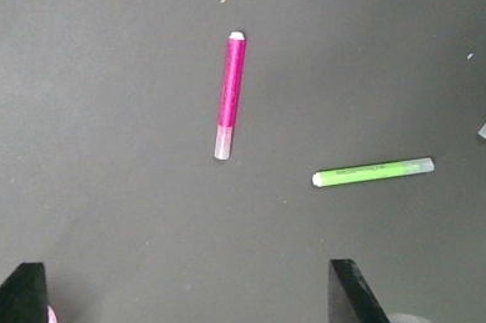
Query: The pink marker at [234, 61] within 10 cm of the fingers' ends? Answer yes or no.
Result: No.
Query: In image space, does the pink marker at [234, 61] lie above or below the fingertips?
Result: Above.
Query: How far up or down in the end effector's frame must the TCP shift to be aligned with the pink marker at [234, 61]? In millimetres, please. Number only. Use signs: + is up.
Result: 82
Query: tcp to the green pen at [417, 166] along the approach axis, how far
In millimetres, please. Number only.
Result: 365
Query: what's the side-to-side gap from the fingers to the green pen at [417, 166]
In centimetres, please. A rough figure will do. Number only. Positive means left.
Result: -23
